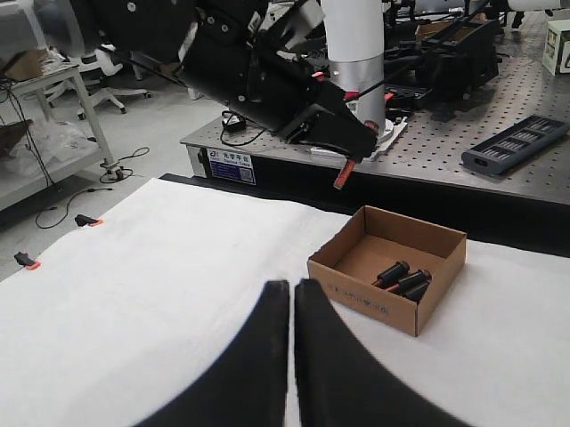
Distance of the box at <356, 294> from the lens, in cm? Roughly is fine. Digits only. 51
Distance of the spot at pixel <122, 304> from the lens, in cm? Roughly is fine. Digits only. 61
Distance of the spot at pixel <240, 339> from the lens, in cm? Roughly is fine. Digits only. 9
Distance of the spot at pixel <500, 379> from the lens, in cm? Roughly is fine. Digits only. 44
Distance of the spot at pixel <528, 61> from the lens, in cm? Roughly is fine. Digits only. 102
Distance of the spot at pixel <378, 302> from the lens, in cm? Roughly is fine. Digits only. 50
